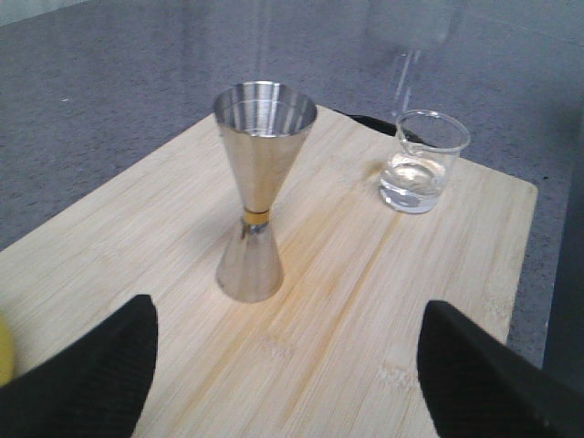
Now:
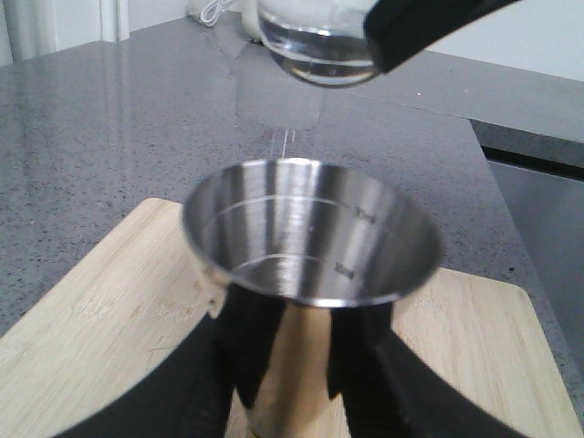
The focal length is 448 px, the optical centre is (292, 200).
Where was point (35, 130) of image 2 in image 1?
[190, 29]
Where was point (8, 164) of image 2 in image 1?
[170, 52]
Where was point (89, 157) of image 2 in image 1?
[224, 52]
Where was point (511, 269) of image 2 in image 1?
[545, 178]
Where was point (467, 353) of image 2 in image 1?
[456, 214]
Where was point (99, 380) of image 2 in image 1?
[208, 177]
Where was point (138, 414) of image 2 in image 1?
on the gripper
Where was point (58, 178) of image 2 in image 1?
[201, 65]
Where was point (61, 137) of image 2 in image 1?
[207, 36]
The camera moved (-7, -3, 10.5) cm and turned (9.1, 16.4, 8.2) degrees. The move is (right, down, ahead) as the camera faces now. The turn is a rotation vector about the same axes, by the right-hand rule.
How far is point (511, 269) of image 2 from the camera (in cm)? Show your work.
Same point in image 1: (545, 178)
Lens distortion: small
Without the rotation = (545, 178) rotated by (-9.1, -16.4, -8.2) degrees = (396, 225)
Disparity in x = 396 - 511 = -115 px
Pixels from centre = 396 - 292 = 104 px
Depth = (focal length * move right - pixels from centre * move ahead) / disparity = (448 * (-7) - 104 * 10.5) / (-115) = (-3136 - 1092) / (-115) = -4228 / (-115) = 36.8 cm
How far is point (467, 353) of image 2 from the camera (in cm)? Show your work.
Same point in image 1: (456, 214)
Lens distortion: small
Without the rotation = (456, 214) rotated by (-9.1, -16.4, -8.2) degrees = (328, 270)
Disparity in x = 328 - 467 = -139 px
Pixels from centre = 328 - 292 = 36 px
Depth = (focal length * move right - pixels from centre * move ahead) / disparity = (448 * (-7) - 36 * 10.5) / (-139) = (-3136 - 378) / (-139) = -3514 / (-139) = 25.3 cm
